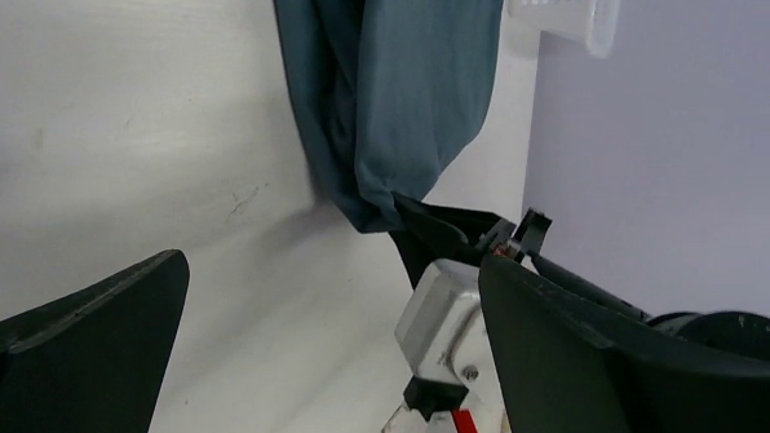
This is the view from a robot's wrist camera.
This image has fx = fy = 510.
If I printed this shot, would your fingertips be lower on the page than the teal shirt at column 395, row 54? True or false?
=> True.
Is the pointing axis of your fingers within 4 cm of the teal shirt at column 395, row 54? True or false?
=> false
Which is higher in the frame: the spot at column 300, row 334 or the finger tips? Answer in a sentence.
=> In the frame, the finger tips appear higher than the spot at column 300, row 334.
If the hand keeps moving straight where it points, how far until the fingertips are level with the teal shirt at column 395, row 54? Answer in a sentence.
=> In the gripper's forward direction, the gap from the tips to the teal shirt at column 395, row 54 measures 18.3 cm.
